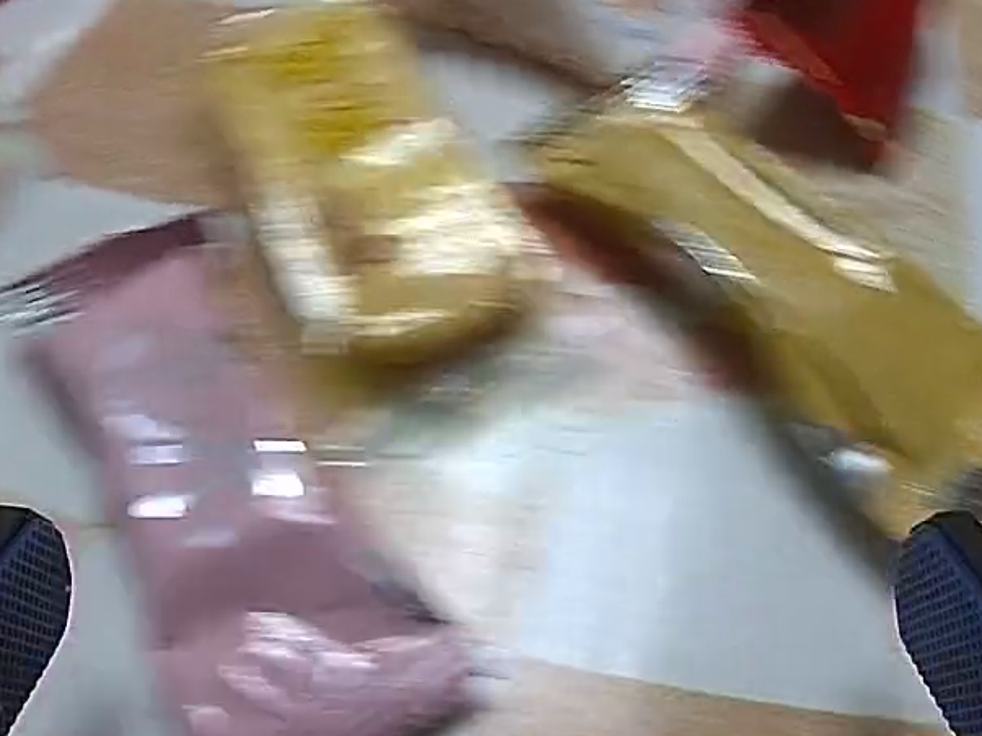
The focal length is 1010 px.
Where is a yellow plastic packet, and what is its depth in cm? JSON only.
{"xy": [362, 188], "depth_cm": 16.3}
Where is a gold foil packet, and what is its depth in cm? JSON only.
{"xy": [797, 303], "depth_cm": 14.6}
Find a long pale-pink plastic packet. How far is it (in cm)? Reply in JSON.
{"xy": [241, 518], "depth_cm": 13.2}
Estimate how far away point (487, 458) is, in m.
0.149
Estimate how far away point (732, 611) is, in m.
0.132
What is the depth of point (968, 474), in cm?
13.0
